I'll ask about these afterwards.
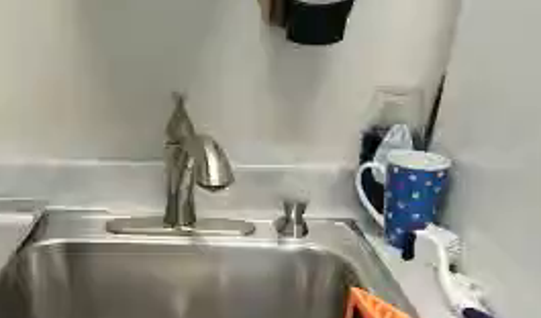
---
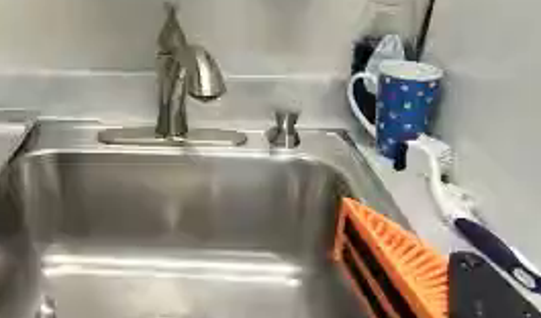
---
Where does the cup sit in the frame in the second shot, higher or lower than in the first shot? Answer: higher
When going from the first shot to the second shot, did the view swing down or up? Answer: down
